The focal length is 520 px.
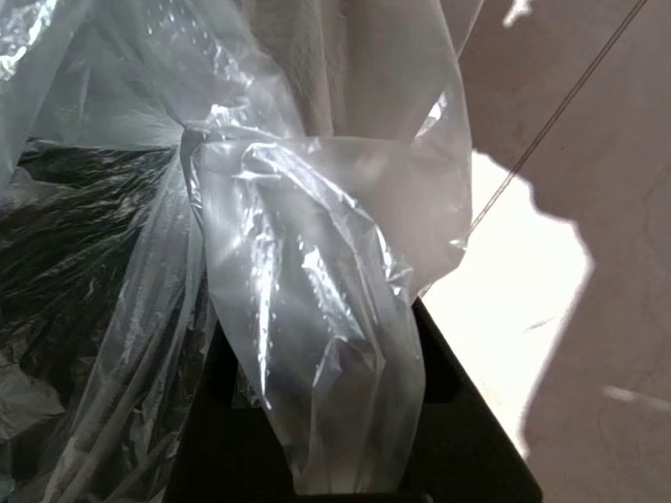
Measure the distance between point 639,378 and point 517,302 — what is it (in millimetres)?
88

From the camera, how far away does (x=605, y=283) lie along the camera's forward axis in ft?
1.079

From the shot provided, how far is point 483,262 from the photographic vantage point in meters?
0.348

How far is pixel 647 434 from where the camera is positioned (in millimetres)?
362

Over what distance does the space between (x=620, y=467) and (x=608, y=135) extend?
23.5 centimetres

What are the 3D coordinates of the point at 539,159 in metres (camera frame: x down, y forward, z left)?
(-0.052, 0.311, -0.115)

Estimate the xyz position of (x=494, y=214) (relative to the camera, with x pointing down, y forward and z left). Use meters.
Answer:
(-0.023, 0.332, -0.096)

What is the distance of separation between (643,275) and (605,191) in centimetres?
5.6

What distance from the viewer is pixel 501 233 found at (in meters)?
0.336

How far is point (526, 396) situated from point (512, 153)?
176mm

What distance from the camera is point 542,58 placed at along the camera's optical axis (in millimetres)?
290

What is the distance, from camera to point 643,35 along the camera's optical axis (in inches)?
10.74

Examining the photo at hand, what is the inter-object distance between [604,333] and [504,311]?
59 mm

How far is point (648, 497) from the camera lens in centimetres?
38.2

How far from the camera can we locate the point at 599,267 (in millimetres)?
326

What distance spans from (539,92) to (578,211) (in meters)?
0.073

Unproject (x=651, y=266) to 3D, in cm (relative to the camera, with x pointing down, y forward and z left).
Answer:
(0.9, 31.7, -18.0)

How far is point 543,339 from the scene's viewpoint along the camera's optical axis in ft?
1.173
